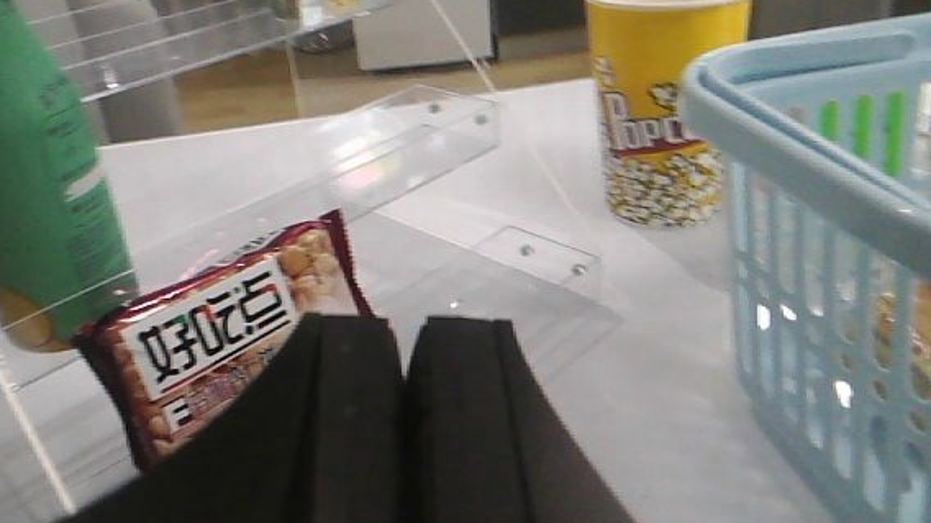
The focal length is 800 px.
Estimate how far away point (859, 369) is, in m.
0.32
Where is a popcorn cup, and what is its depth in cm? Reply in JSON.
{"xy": [656, 15], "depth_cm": 53.8}
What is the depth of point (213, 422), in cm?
8.5
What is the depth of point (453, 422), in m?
0.09
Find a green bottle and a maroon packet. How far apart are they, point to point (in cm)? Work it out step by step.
Green bottle: at (7, 130), depth: about 33.5 cm
Maroon packet: at (179, 351), depth: about 36.1 cm
Offset in the image plane: about 11.6 cm
Depth offset = 36.1 - 33.5 = 2.6 cm
Total distance = sqrt(offset in the image plane^2 + depth offset^2) = sqrt(11.6^2 + 2.6^2) = 11.9 cm
